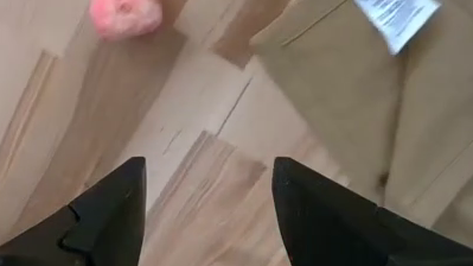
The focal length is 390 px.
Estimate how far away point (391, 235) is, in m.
0.063
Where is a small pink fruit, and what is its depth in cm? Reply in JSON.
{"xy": [125, 7], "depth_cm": 18.0}
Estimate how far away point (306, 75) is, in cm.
20.1
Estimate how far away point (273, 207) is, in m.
0.229
